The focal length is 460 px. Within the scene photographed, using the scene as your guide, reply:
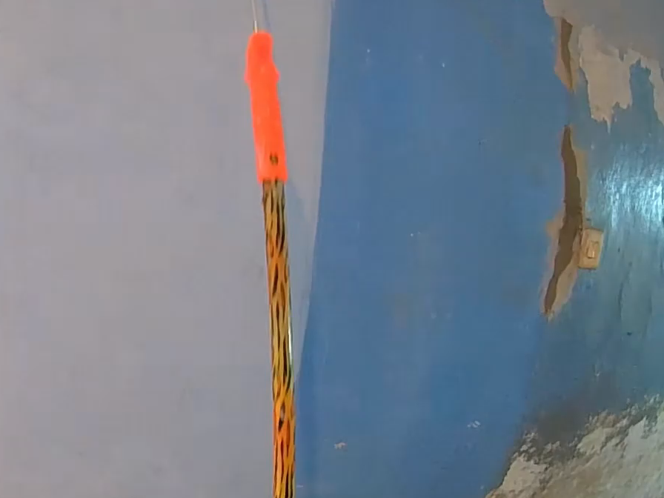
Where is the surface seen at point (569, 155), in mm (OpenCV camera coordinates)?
(489, -189, 817)

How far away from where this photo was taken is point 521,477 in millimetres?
1013

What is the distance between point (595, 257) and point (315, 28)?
73.4 centimetres

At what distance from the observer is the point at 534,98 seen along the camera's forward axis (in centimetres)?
76.8

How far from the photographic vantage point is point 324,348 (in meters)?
0.71

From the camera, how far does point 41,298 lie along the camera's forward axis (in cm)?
55.8

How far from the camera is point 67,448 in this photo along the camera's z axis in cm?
60.4

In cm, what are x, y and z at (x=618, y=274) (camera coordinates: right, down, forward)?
(70.4, 3.9, 94.3)

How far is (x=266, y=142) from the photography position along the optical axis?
0.43m

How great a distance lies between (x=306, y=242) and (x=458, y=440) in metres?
0.55

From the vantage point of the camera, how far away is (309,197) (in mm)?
655

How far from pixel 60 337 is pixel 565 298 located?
957 mm

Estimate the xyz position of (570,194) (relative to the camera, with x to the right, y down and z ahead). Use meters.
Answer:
(0.491, -0.115, 0.831)

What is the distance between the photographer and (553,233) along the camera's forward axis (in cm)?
83.4

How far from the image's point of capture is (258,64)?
0.44m

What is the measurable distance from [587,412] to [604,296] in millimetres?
328

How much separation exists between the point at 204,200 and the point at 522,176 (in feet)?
1.85
